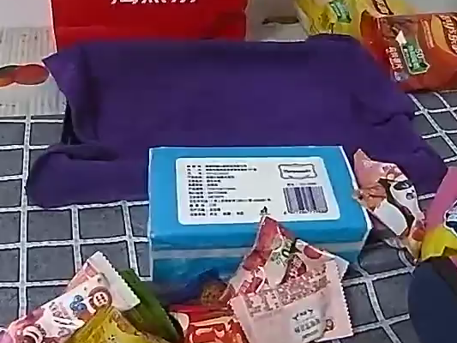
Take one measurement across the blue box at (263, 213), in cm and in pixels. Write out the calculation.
True size ≈ 15.4 cm
Edges: (149, 215), (365, 213)
Size in the image = √((365 − 149)² + (215 − 213)²) = 216 px
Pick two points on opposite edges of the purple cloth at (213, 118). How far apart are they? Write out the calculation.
True size ≈ 34.1 cm
Edges: (65, 124), (414, 111)
Size in the image = √((414 − 65)² + (124 − 111)²) = 349 px
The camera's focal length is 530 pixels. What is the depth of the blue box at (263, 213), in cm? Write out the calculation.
Depth = focal length × true size ÷ size in the image = 530 × 15.4 ÷ 216 = 37.8 cm
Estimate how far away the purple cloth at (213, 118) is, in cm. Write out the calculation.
Depth = focal length × true size ÷ size in the image = 530 × 34.1 ÷ 349 = 51.8 cm
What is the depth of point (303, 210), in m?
0.359
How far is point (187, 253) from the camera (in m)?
0.352
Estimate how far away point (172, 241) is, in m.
0.344
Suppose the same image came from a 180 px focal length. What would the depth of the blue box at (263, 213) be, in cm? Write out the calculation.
Depth = focal length × true size ÷ size in the image = 180 × 15.4 ÷ 216 = 12.8 cm
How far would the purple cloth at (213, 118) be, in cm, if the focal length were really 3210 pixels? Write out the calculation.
Depth = focal length × true size ÷ size in the image = 3210 × 34.1 ÷ 349 = 313.6 cm
